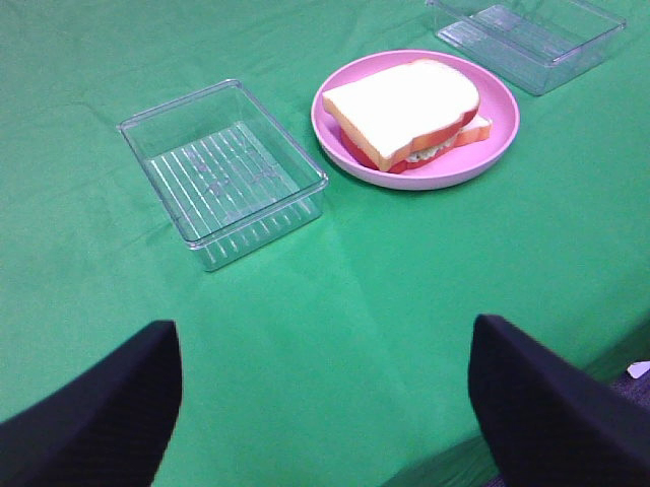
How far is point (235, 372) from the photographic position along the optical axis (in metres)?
0.375

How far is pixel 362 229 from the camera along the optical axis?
0.458m

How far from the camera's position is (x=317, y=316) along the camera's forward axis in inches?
15.83

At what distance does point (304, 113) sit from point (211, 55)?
18.1 centimetres

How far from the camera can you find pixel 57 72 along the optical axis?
0.652 meters

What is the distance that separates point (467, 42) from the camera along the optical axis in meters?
0.622

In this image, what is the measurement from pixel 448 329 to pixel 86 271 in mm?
311

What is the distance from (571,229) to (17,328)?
0.474 meters

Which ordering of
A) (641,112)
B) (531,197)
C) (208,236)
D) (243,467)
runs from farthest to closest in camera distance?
(641,112) → (531,197) → (208,236) → (243,467)

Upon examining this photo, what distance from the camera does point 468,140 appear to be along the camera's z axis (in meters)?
0.513

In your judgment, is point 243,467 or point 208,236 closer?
point 243,467

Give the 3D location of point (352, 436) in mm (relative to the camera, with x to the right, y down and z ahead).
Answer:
(20, 146, 342)

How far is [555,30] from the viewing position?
65.0cm

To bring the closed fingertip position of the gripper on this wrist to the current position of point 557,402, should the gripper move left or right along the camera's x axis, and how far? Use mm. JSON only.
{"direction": "right", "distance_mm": 38}

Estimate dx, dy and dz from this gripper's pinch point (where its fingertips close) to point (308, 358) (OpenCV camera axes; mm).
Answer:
(-11, 72, 259)

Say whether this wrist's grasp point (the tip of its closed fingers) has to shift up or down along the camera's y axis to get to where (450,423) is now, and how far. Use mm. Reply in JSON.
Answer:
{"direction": "down", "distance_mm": 106}

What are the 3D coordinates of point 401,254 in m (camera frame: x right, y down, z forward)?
(0.069, 0.029, 0.438)

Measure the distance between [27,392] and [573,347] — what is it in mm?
406

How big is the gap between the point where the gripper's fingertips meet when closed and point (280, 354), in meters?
0.273

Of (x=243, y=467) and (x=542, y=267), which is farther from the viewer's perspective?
(x=542, y=267)

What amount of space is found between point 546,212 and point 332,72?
307mm

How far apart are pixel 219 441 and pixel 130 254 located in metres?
0.192

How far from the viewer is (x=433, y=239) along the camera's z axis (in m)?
0.446

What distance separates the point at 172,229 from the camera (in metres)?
0.469

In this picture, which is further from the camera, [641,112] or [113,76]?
[113,76]

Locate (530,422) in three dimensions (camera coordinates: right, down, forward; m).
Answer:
(0.038, 0.037, 0.092)

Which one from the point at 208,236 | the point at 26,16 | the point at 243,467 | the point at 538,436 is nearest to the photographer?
the point at 538,436
